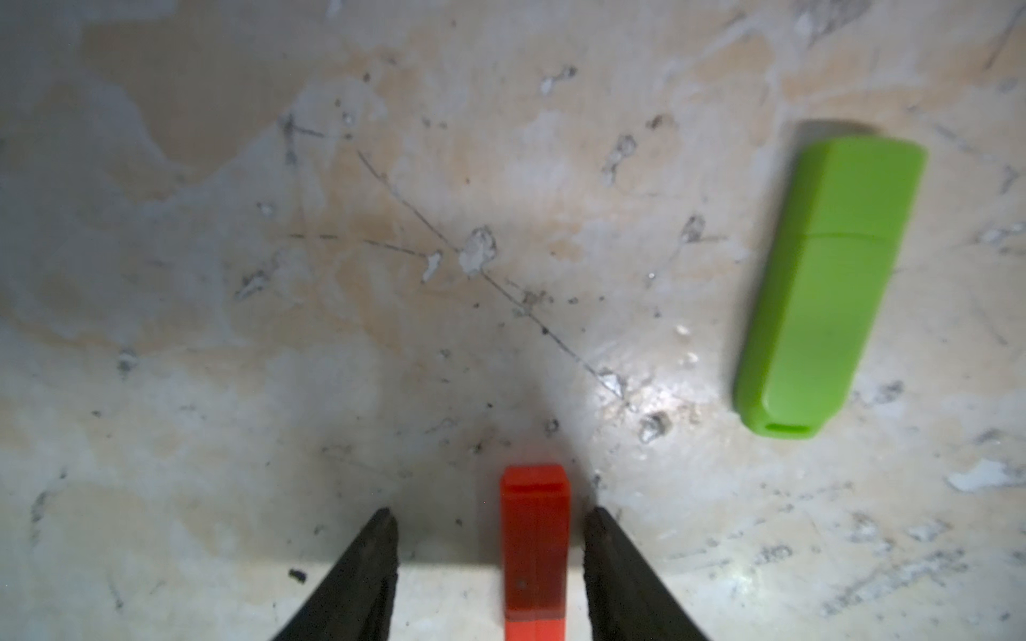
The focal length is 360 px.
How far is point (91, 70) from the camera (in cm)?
7.0
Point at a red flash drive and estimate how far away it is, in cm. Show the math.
Pixel: (536, 486)
Edges: (503, 553), (567, 552)
Size in pixels = √((567 − 503)² + (553 − 552)²) = 64 px
True size ≈ 1.6 cm
Depth = focal length × true size ÷ size in pixels = 360 × 1.6 ÷ 64 = 9.0 cm
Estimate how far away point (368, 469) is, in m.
0.092
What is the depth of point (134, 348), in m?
0.084
